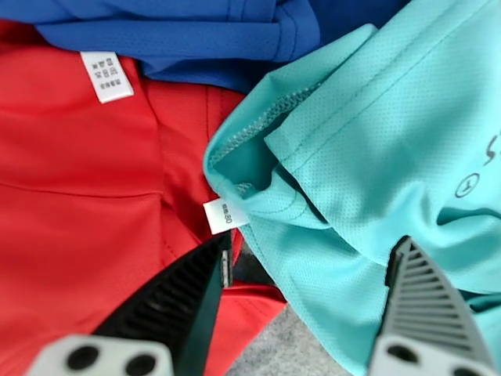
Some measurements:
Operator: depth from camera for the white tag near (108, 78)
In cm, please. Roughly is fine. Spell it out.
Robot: Twelve centimetres.
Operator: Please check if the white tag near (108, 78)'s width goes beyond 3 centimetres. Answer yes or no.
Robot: No.
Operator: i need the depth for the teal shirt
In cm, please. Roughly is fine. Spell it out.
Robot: Thirteen centimetres.
